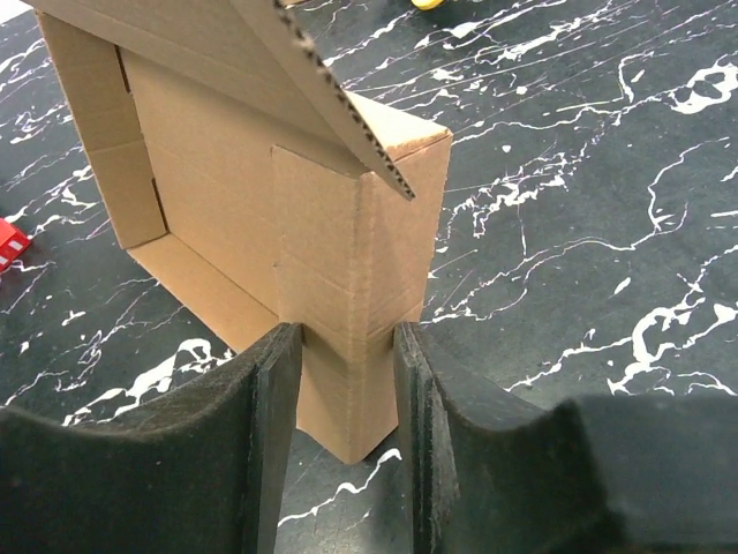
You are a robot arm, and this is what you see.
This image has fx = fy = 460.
Would moving the gripper 3.7 cm in its pointing direction leave it still before the cardboard @ x=245, y=172?
Answer: Yes
How far is the small red block in front of your fingers, counting only the gripper's forward direction?
Answer: The approach depth from the fingertips to the small red block is about 14.8 cm.
is the gripper right of the small red block
Answer: Yes
